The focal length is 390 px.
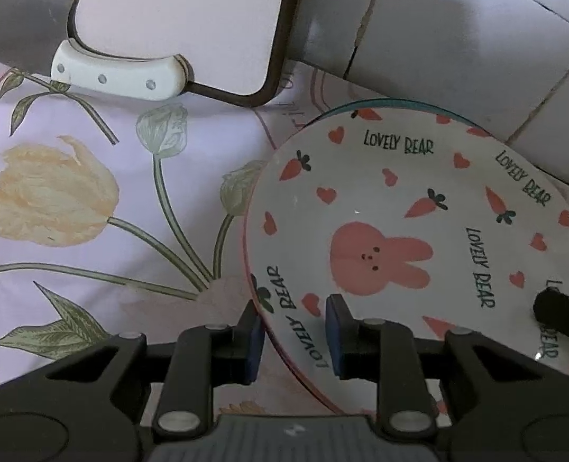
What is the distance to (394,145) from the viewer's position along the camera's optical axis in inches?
8.61

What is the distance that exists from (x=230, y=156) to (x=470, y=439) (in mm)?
222

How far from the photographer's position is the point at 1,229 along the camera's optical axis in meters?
0.206

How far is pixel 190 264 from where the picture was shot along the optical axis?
218 mm

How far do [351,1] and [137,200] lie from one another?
19.4 centimetres

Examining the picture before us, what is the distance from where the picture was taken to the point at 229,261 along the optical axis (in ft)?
0.729

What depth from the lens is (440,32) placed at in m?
0.235

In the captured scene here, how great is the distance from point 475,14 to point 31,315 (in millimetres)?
334

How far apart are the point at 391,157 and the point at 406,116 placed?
29 millimetres

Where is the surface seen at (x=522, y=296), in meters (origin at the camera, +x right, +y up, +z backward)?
(0.128, -0.036, -0.185)

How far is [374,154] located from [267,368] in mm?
131

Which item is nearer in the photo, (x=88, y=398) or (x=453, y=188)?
(x=88, y=398)

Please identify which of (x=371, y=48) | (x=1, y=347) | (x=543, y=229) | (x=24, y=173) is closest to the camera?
(x=1, y=347)

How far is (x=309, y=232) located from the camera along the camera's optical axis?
0.185 metres

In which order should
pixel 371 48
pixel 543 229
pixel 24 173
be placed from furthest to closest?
pixel 371 48, pixel 24 173, pixel 543 229

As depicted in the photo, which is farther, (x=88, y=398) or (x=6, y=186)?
(x=6, y=186)

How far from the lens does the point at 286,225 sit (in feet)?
0.583

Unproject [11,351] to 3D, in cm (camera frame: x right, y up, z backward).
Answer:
(-15.5, -7.0, -17.9)

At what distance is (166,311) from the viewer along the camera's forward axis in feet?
0.674

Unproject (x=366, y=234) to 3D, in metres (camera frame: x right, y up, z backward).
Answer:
(0.041, -0.002, -0.197)

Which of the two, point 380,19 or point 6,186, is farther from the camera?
point 380,19

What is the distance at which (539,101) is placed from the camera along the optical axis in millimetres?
249

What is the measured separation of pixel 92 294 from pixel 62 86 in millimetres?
163
